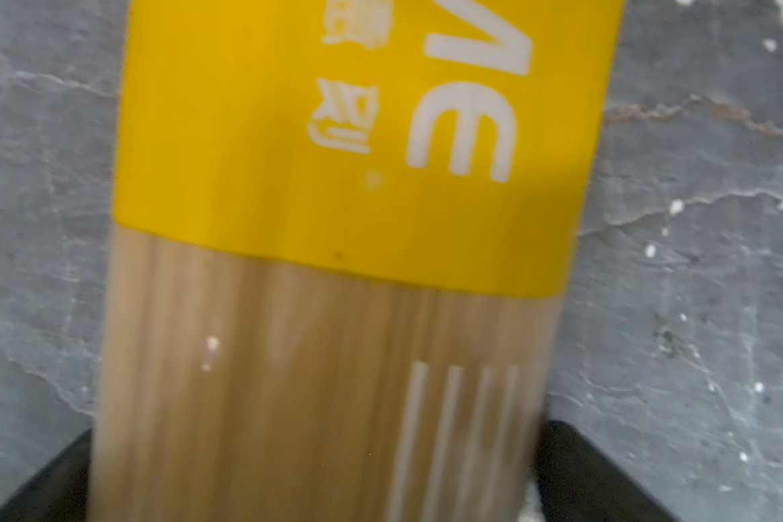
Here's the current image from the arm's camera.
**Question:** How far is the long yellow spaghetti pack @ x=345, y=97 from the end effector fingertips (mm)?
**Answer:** 72

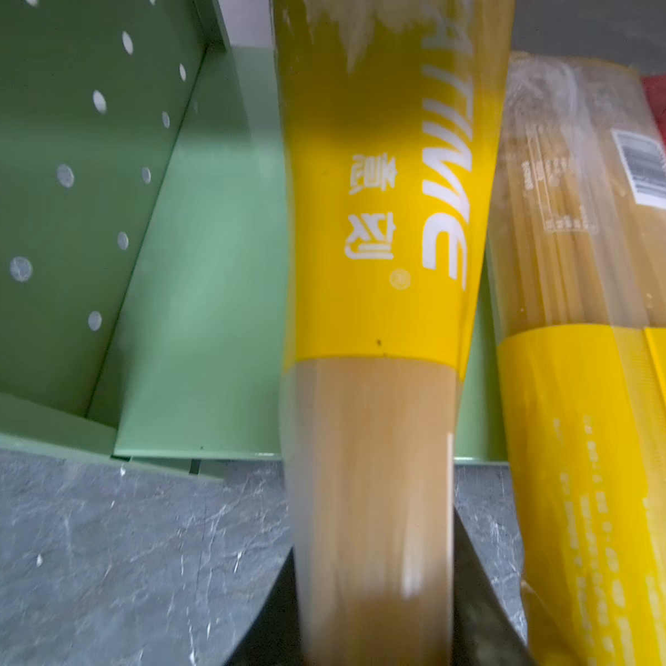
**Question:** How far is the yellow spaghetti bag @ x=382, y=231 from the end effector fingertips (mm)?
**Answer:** 71

